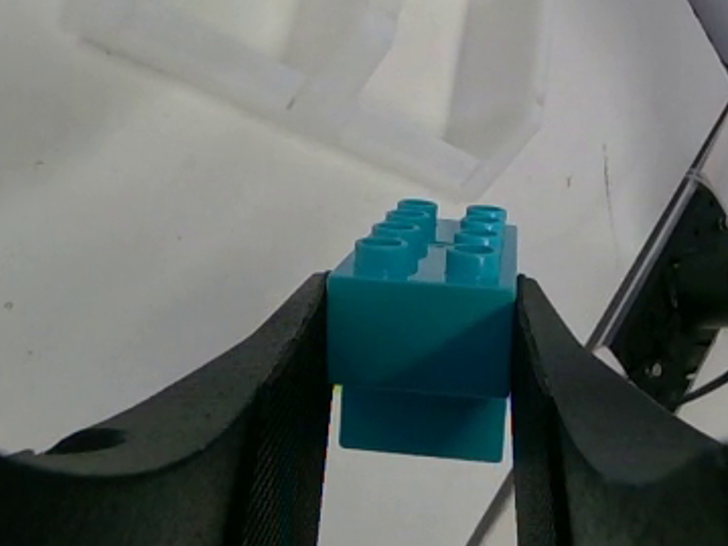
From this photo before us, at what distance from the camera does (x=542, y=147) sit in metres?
0.562

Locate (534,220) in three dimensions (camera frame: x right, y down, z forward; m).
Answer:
(0.120, -0.037, 0.550)

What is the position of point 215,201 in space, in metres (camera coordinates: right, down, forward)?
(-0.076, -0.038, 0.421)

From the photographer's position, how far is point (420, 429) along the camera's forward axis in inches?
5.51

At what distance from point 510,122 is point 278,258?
0.155m

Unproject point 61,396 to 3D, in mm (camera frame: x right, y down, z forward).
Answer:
(-133, 54, 375)

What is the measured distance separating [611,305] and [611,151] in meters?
0.123

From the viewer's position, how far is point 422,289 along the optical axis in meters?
0.129

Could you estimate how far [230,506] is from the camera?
0.077 m

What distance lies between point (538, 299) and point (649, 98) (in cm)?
57.9

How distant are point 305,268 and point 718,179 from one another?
43.3 cm

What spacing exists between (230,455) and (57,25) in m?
0.360

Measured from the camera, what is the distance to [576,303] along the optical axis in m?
0.568

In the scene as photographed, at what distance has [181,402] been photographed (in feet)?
0.301

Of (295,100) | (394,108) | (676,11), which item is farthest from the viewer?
(676,11)

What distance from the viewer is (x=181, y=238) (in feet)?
1.344

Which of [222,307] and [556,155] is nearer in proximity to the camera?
[222,307]

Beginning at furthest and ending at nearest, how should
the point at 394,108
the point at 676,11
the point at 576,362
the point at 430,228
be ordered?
1. the point at 676,11
2. the point at 394,108
3. the point at 430,228
4. the point at 576,362

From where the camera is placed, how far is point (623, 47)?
63.3 cm

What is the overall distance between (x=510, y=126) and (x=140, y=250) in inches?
8.44

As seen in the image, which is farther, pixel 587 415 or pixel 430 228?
pixel 430 228

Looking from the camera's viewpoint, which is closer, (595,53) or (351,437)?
(351,437)

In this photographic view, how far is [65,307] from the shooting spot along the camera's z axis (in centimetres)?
37.8
